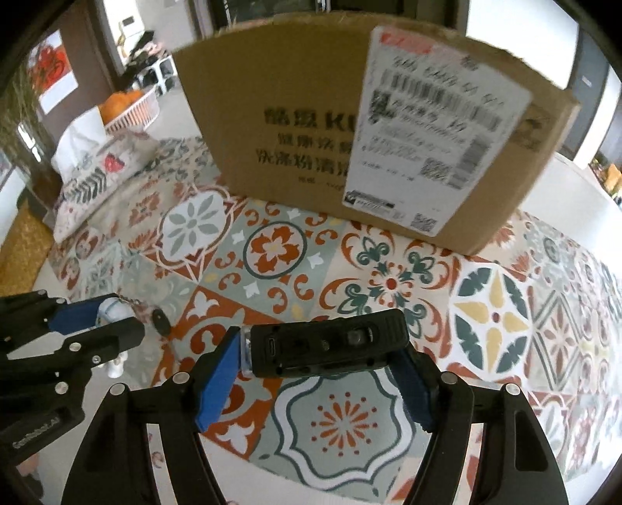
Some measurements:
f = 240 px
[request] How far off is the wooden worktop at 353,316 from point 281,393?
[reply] not in the image
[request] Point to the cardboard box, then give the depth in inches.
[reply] 311,136, 5.1 inches
